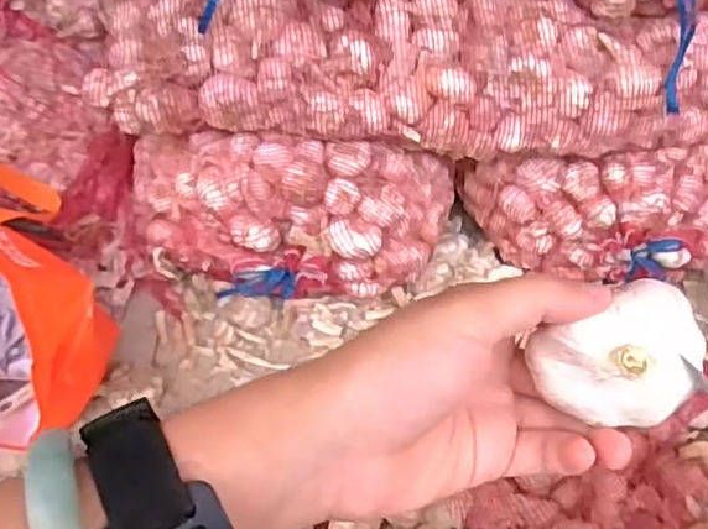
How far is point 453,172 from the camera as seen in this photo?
0.94 metres

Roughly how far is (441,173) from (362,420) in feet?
2.24

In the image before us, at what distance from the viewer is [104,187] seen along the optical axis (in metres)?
0.91

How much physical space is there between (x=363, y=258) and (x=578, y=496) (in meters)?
0.33

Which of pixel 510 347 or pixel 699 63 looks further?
pixel 699 63

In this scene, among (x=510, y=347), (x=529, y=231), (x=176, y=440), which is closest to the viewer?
(x=176, y=440)

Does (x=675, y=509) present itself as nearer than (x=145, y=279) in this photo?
Yes

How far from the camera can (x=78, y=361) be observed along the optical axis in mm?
756

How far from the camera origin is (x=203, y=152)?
803 mm

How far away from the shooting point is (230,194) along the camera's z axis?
2.575 feet

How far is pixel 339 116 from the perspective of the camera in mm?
746

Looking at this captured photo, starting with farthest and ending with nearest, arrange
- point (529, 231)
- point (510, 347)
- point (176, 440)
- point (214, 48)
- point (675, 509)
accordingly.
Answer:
point (529, 231) → point (214, 48) → point (675, 509) → point (510, 347) → point (176, 440)

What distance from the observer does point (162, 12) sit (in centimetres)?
74.1

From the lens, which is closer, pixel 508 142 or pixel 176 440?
pixel 176 440

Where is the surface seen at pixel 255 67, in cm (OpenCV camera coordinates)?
(-9.9, -20.0, 73.2)

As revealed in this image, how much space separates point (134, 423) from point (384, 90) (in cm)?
57.3

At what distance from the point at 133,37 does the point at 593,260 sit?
0.59 meters

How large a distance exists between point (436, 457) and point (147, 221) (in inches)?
26.83

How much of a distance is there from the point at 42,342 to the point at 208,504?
529 mm

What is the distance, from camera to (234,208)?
31.02 inches

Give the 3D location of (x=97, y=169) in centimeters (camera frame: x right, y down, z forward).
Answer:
(-31.4, -11.7, 90.6)

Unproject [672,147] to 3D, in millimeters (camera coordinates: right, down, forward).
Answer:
(370, -136, 813)

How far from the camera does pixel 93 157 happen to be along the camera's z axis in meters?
0.93
